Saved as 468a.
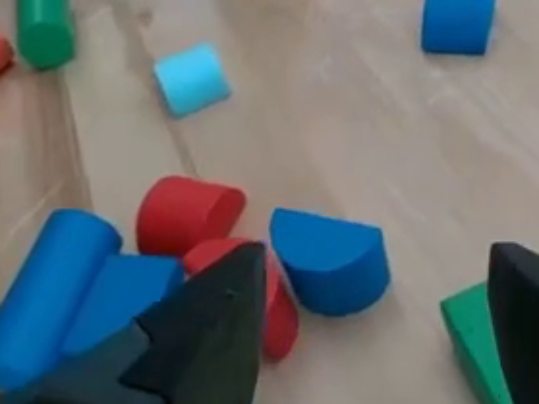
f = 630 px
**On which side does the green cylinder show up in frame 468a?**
Left

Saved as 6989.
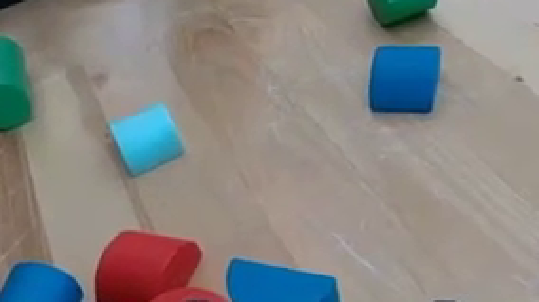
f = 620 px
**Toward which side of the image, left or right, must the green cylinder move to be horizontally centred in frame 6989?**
Right

